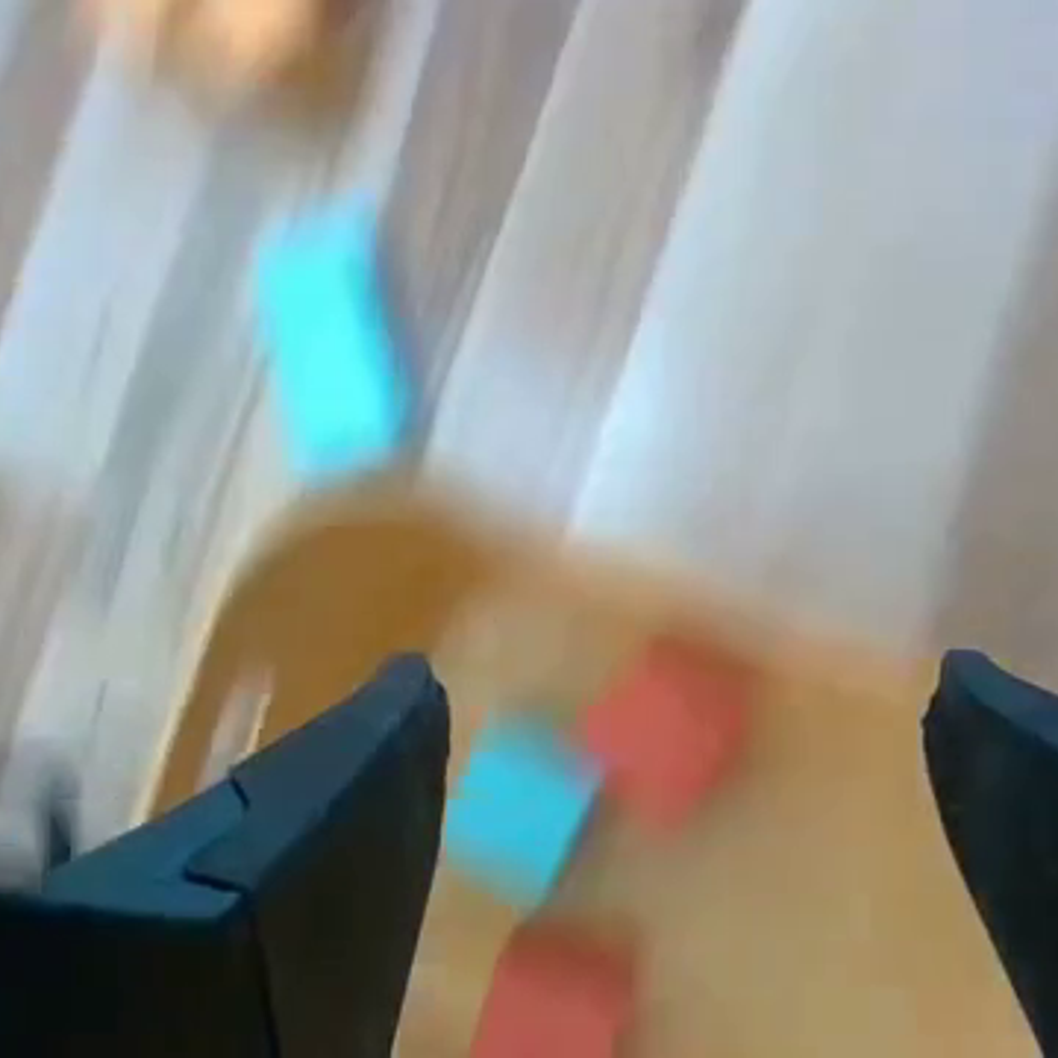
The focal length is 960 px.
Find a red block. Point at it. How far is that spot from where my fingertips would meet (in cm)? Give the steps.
Where the fingertips would meet: pixel (684, 702), depth ≈ 11.0 cm
Red block: pixel (662, 730), depth ≈ 21.3 cm
Ahead = object depth - fingertip depth = 21.3 - 11.0 = 10.3 cm
Right of the fingertips ≈ 0.5 cm
Down from the fingertips ≈ 2.4 cm
Straight-line distance = √(ahead² + right² + down²) = √(10.3² + 0.5² + 2.4²) = 10.6 cm
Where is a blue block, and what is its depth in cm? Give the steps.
Position in the image: (533, 780)
Opposite edges: (485, 879), (552, 736)
Size in pixels = √((552 - 485)² + (879 - 736)²) = 158 px
Real size ≈ 3.9 cm
Distance = focal length × real size / size in pixels = 960 × 3.9 / 158 = 23.7 cm
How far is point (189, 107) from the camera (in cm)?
26.7
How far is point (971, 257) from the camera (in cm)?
23.7
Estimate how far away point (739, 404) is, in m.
0.244
